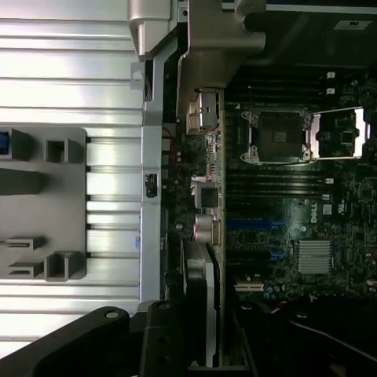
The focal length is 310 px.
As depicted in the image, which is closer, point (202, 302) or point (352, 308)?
point (202, 302)

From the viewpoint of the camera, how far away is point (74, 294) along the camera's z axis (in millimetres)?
424

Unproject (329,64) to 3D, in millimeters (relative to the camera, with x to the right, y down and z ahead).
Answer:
(183, -160, 403)

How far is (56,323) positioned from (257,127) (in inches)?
15.08

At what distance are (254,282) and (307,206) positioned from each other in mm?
123

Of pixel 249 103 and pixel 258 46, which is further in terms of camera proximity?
pixel 249 103

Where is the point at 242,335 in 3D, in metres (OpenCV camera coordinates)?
(0.016, 0.044, 0.091)

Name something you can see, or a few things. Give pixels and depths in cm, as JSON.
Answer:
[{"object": "gpu", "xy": [209, 236], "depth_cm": 14.7}]

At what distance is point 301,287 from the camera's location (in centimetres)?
41.6

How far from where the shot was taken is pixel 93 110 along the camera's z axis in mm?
421

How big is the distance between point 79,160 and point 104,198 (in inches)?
2.39

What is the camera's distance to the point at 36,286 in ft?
1.385

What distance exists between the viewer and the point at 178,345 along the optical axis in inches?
3.16

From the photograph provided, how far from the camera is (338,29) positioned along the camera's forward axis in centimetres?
31.0

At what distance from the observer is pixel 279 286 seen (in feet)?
1.359

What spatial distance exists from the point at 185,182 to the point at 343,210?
21.5cm

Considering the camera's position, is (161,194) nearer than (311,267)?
Yes

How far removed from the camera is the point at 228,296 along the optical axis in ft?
0.409
